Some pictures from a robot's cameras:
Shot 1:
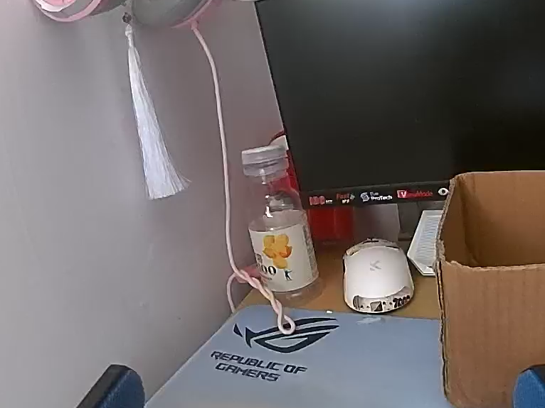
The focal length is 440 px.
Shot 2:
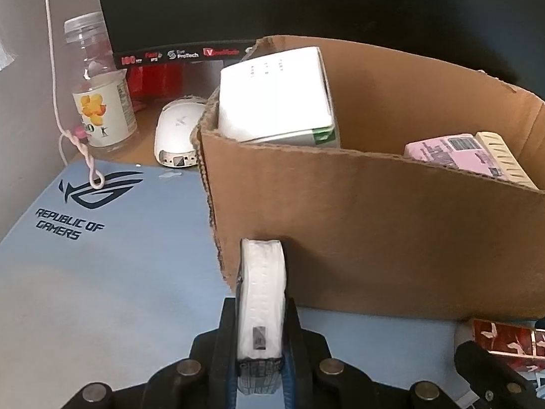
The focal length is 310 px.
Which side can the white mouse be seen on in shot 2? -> Left
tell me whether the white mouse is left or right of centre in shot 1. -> Right
